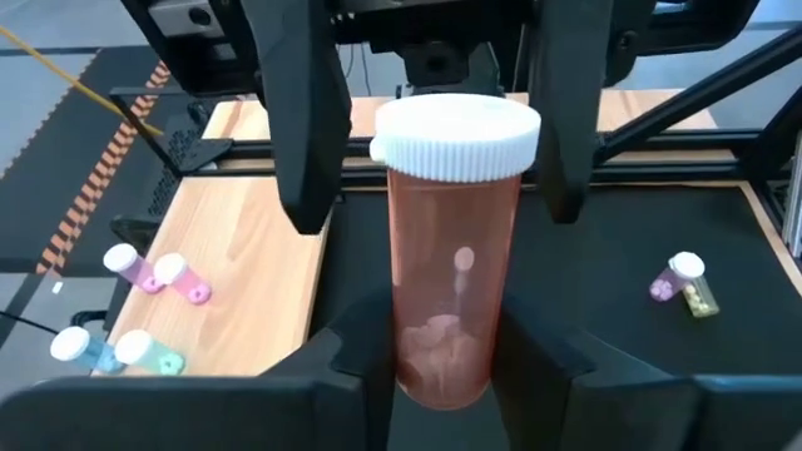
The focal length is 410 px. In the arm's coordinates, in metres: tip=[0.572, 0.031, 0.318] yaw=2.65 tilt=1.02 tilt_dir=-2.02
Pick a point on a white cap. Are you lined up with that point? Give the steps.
White cap: pixel (453, 137)
Going straight down, the gripper lands at: (441, 300)
Gap right in the picture ≈ 0.002 m
Gap up in the picture ≈ -0.009 m (measured parallel to the ground, though from here the point appears above the landing spot)
Picture right, in the arm's axes = (cos(yaw), sin(yaw)) = (cos(2.65), sin(2.65)) = (-0.882, 0.472)
Picture up, in the arm's axes = (-sin(yaw), cos(yaw)) = (-0.472, -0.882)
Move = gap right × picture right + gap up × picture up = 0.002 × (-0.882, 0.472) + (-0.009) × (-0.472, -0.882) = (0.002, 0.009) m
Target = tip + move = (0.572, 0.031) + (0.002, 0.009) = (0.574, 0.040) m
Length of the move = √(0.002² + 0.009²) = 0.009 m
Lined up (within 0.02 m)? 0.009 < 0.02, so yes
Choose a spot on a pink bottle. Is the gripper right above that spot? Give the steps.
Pink bottle: pixel (123, 262)
Going straight down, the gripper lands at: (441, 300)
Gap right in the picture ≈ -0.286 m
Gap up in the picture ≈ 0.154 m
Picture right, in the arm's axes = (cos(yaw), sin(yaw)) = (cos(2.65), sin(2.65)) = (-0.882, 0.472)
Picture up, in the arm's axes = (-sin(yaw), cos(yaw)) = (-0.472, -0.882)
Move = gap right × picture right + gap up × picture up = -0.286 × (-0.882, 0.472) + 0.154 × (-0.472, -0.882) = (0.180, -0.271) m
Target = tip + move = (0.572, 0.031) + (0.180, -0.271) = (0.752, -0.240) m
Length of the move = √(0.180² + (-0.271)²) = 0.325 m
Lined up (within 0.02 m)? 0.325 ≥ 0.02, so no
